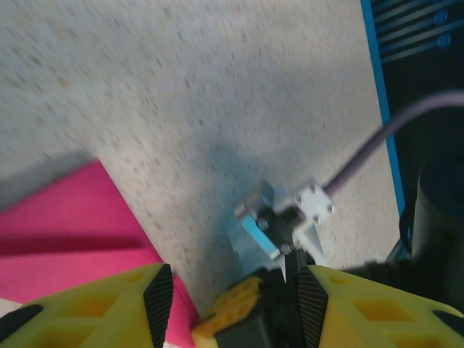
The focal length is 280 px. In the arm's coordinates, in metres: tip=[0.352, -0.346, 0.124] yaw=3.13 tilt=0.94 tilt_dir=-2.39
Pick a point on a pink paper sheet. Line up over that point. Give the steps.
Pink paper sheet: pixel (75, 233)
Where the gripper would land: (110, 244)
Error right in the image ≈ -0.020 m
Error up in the image ≈ 0.008 m
Image right, in the arm's axes = (cos(yaw), sin(yaw)) = (cos(3.13), sin(3.13)) = (-1.000, 0.012)
Image up, in the arm's axes = (-sin(yaw), cos(yaw)) = (-0.012, -1.000)
Move = error right · image right + error up · image up = -0.020 · (-1.000, 0.012) + 0.008 · (-0.012, -1.000) = (0.020, -0.008) m
Goal = tip + move = (0.352, -0.346) + (0.020, -0.008) = (0.372, -0.354) m
Distance to move = √(0.020² + (-0.008)²) = 0.022 m
Lined up already (within 0.02 m)? 0.022 ≥ 0.02, so no
